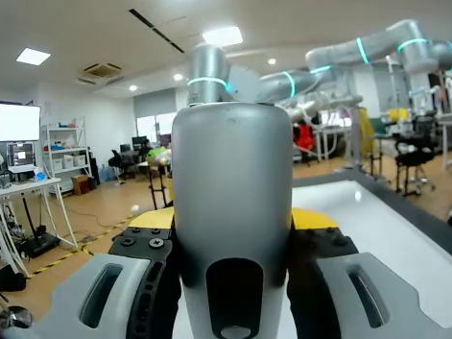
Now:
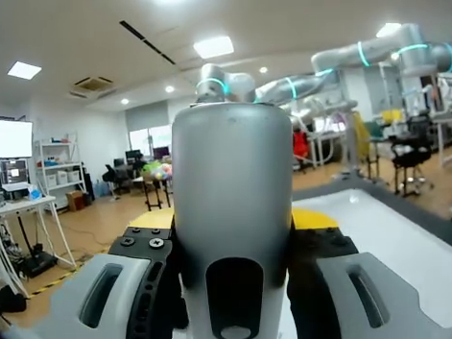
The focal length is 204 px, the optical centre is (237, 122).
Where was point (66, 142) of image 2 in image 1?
[73, 127]
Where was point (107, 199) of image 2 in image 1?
[112, 183]
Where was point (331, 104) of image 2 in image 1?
[336, 97]
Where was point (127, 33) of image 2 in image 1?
[136, 21]
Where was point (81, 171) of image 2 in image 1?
[87, 155]
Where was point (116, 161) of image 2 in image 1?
[122, 147]
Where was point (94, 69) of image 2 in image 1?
[102, 55]
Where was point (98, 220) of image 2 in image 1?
[102, 203]
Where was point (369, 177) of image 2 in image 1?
[372, 173]
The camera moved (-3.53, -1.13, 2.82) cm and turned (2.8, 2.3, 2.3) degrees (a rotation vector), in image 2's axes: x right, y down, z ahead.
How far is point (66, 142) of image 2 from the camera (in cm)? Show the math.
In image 1: (73, 127)
Lens distortion: too large to triangulate
Depth by eye ≈ 344.4 cm
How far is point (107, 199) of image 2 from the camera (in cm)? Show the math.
In image 1: (112, 183)
Lens distortion: too large to triangulate
Depth by eye ≈ 388.6 cm
